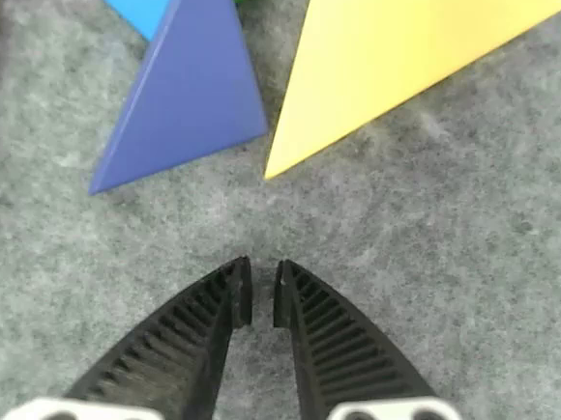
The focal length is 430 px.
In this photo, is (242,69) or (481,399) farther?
(481,399)

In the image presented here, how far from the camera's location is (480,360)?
13.2cm

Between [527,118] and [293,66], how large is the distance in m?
0.071

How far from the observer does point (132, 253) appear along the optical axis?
11.6 centimetres

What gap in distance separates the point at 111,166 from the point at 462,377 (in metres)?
0.115

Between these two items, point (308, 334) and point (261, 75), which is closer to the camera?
point (308, 334)

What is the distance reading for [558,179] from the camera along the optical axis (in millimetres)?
131

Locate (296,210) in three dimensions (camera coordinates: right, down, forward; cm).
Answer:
(0.4, 0.0, 12.1)

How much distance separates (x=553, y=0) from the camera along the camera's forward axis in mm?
122

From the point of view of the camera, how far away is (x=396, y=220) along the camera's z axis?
0.125m

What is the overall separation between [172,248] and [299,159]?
4.2 centimetres

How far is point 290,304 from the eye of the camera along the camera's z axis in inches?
4.30

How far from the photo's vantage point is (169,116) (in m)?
0.102

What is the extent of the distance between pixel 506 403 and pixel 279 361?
2.84 inches

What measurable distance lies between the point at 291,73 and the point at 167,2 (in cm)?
3.5

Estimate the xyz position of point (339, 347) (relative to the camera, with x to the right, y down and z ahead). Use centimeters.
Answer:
(1.2, 2.9, 9.1)

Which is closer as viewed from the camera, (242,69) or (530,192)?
(242,69)

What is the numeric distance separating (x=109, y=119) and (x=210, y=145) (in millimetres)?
29

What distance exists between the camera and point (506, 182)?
0.128 meters

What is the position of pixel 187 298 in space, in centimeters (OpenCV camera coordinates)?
(-2.2, 2.1, 10.3)

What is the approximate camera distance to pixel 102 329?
0.383ft
